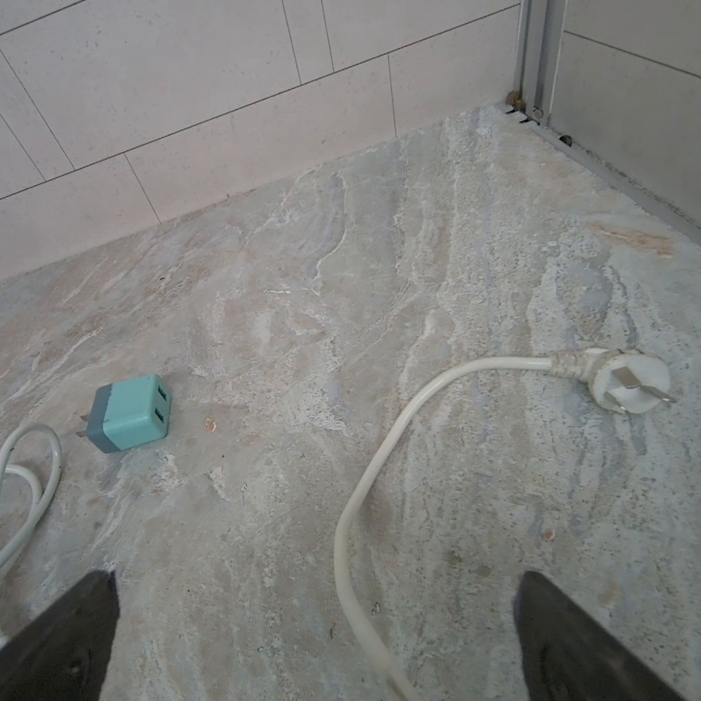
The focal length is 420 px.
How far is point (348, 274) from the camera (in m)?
0.345
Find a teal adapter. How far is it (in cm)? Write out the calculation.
Pixel: (130, 408)
Endpoints: (120, 381), (135, 446)
Span in the image = sqrt((135 - 120)**2 + (446 - 381)**2) = 67 px
Physical span ~ 4.4 cm
Depth = focal length * physical span / span in the image = 420 * 4.4 / 67 = 27.6 cm
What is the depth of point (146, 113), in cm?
45.3
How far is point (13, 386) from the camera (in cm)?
37.1
